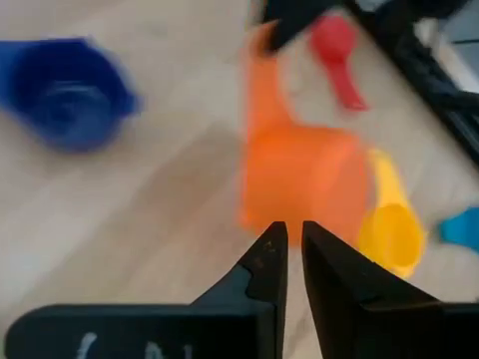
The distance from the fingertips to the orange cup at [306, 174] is 6.8cm.
